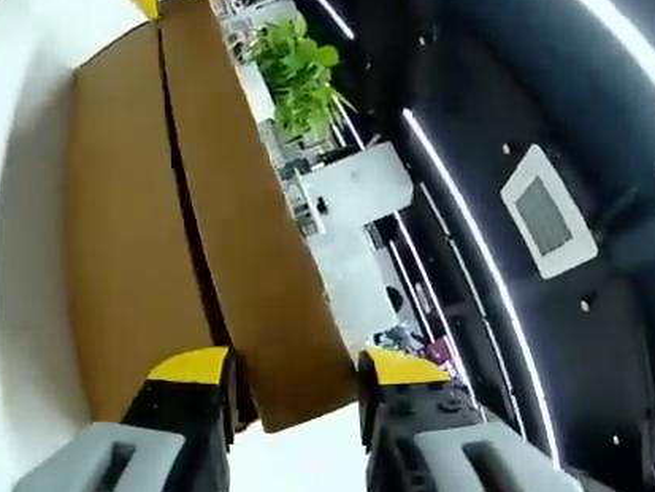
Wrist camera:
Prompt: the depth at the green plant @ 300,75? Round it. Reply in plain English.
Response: The green plant @ 300,75 is at a depth of 30 inches.

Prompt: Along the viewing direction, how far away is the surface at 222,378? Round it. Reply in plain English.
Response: From the viewpoint of this photo, the surface at 222,378 is 4 inches away.

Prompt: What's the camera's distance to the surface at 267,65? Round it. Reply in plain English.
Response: Relative to the camera, the surface at 267,65 sits at a depth of 30 inches.

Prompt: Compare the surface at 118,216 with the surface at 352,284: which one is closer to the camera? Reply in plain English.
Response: Comparing how far the surface at 118,216 and the surface at 352,284 are from the camera, the nearer is the surface at 118,216.

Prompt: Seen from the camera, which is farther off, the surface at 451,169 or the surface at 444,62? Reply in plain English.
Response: Of the surface at 451,169 and the surface at 444,62, the camera is farther from the surface at 451,169.

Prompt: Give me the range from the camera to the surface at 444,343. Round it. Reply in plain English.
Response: The surface at 444,343 appears at a camera distance of 134 inches.

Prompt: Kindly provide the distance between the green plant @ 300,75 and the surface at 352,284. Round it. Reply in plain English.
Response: Measured in 3D, the distance from the green plant @ 300,75 to the surface at 352,284 is 32 inches.

